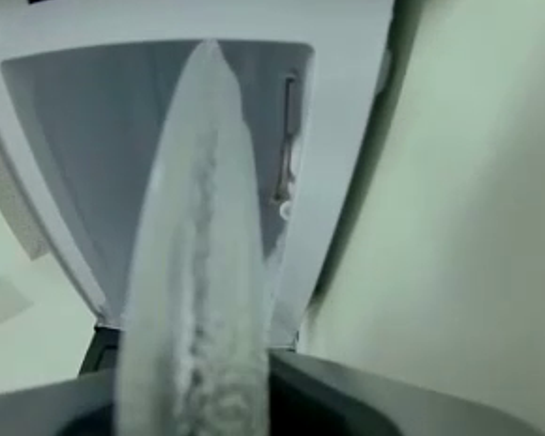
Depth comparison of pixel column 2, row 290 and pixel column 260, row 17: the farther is pixel column 2, row 290.
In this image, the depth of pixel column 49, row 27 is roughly 0.098 m.
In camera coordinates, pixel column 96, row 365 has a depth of 0.251 m.
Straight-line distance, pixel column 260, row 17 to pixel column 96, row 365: 0.340 m.
